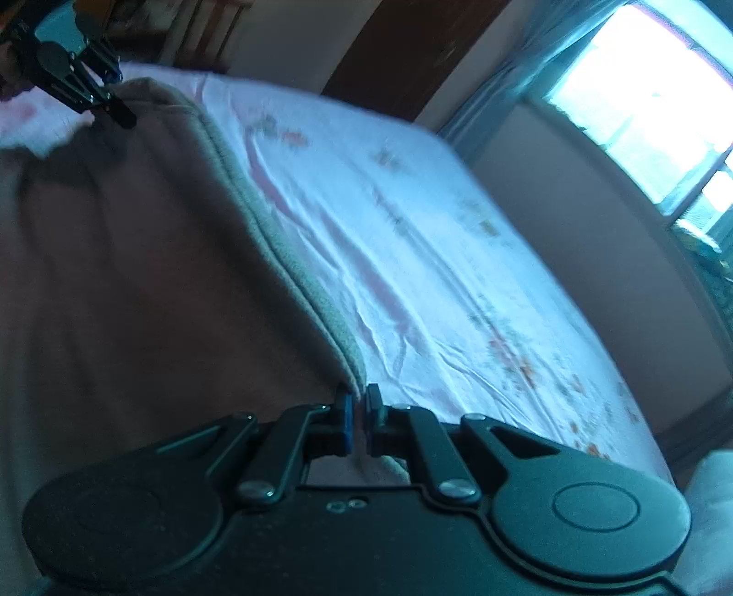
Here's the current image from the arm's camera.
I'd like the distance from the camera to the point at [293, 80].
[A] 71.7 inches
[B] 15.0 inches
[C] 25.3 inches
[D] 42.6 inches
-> [A] 71.7 inches
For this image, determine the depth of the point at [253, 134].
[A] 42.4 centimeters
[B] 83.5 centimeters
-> [A] 42.4 centimeters
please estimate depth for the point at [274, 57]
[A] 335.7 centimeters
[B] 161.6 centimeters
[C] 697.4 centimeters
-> [B] 161.6 centimeters
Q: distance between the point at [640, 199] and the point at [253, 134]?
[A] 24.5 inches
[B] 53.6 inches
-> [B] 53.6 inches
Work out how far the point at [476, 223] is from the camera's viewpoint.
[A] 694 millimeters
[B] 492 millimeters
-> [A] 694 millimeters
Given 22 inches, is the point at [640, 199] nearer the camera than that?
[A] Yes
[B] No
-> [B] No
